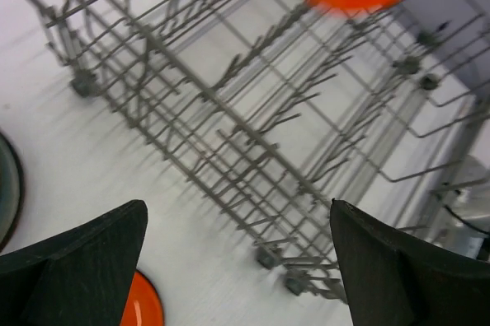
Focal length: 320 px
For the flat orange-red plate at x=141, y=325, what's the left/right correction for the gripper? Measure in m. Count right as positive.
-0.118
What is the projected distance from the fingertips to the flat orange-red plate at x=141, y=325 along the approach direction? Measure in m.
0.014
